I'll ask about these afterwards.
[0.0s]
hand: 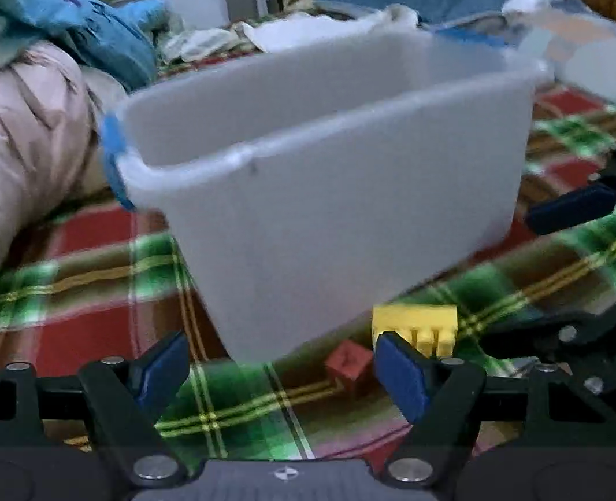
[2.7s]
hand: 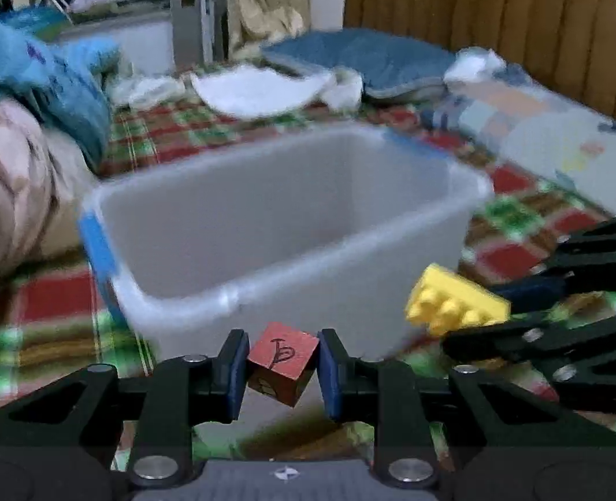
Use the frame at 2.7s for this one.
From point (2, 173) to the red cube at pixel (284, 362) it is 16.3 in.
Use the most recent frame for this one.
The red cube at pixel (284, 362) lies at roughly 5.2 in from the camera.
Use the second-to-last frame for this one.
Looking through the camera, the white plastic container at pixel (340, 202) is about 8.3 in away.
